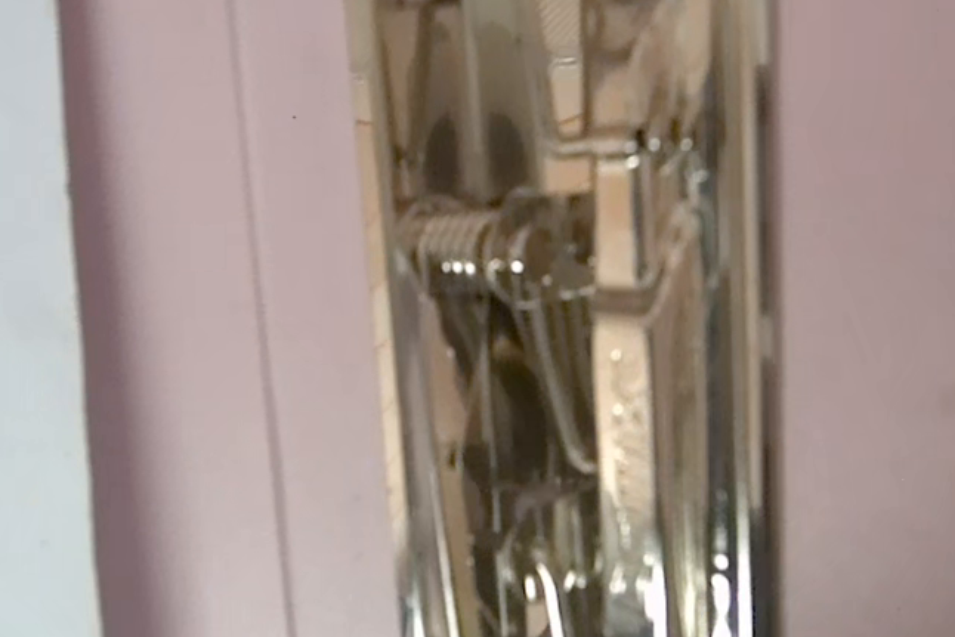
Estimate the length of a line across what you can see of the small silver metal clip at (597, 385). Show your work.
Real span ≈ 3.2 cm
Endpoints: (384, 387), (772, 384)
Span in the image = √((772 - 384)² + (387 - 384)²) = 388 px
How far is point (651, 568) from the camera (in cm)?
8.0
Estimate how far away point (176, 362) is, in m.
0.104
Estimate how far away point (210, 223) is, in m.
0.097
